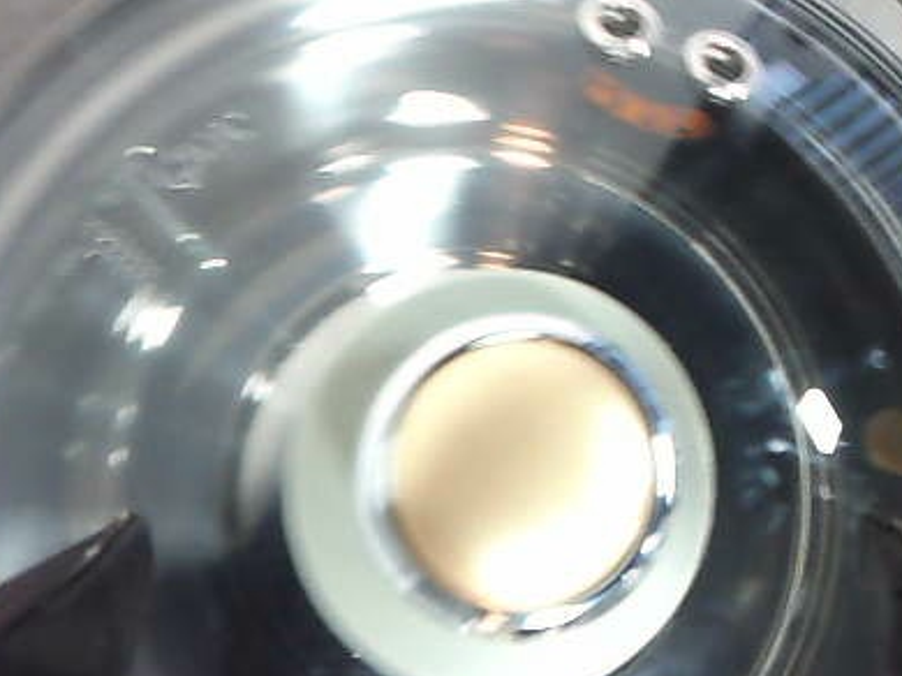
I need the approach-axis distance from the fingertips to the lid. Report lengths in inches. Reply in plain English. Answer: That'd be 1.8 inches.
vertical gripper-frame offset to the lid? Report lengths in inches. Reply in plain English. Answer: The lid is 0.8 inches up.
